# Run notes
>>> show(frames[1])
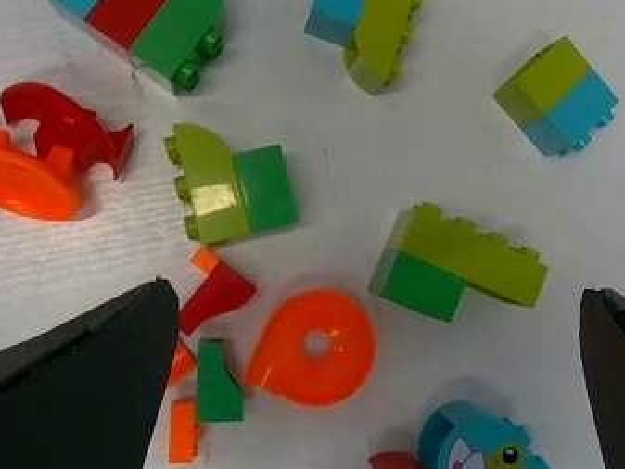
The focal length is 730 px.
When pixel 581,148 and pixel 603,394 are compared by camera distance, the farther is pixel 581,148.
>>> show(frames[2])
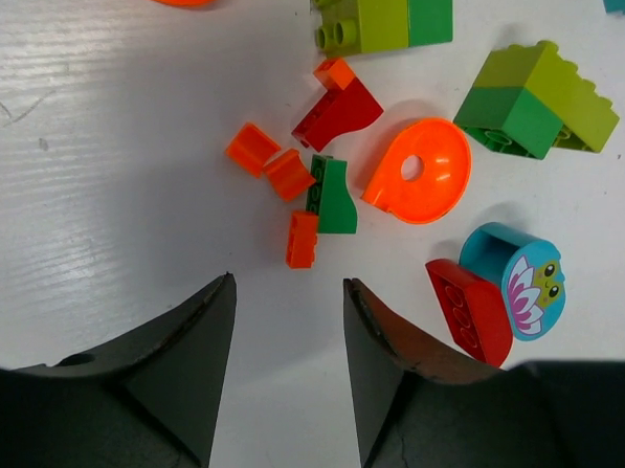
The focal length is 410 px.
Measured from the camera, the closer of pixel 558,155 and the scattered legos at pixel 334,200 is the scattered legos at pixel 334,200.
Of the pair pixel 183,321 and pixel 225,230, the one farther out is pixel 225,230.
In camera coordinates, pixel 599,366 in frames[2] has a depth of 34 millimetres.
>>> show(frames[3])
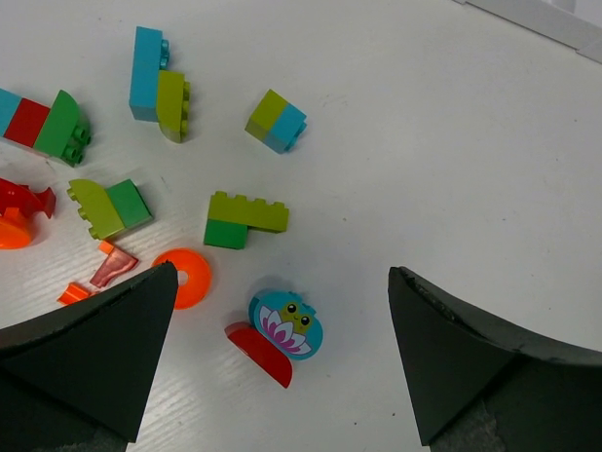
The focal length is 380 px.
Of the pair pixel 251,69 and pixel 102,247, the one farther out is pixel 251,69.
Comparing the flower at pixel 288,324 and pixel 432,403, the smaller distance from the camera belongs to pixel 432,403.
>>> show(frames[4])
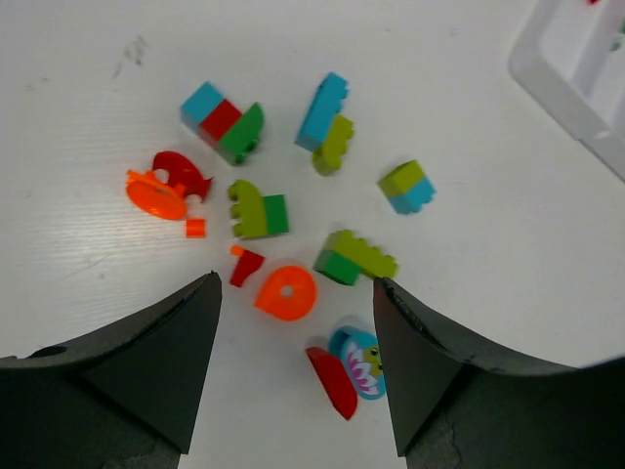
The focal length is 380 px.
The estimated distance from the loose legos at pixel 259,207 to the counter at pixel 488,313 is 280 millimetres.
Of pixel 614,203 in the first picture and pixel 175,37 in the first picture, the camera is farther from pixel 614,203 in the first picture.
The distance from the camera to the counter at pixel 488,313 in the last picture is 416 millimetres.
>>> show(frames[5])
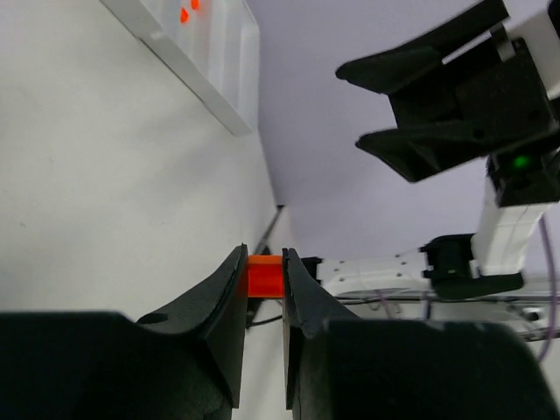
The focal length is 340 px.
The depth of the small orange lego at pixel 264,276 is 146 millimetres.
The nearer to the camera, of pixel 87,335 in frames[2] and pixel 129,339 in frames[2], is pixel 129,339 in frames[2].
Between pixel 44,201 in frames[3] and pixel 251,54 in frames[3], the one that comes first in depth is pixel 44,201 in frames[3].
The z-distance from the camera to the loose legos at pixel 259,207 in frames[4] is 311 millimetres.
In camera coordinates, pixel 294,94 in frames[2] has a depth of 168 millimetres.
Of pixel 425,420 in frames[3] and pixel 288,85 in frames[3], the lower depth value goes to pixel 425,420 in frames[3].
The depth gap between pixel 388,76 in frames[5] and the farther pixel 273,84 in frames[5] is 530 millimetres.
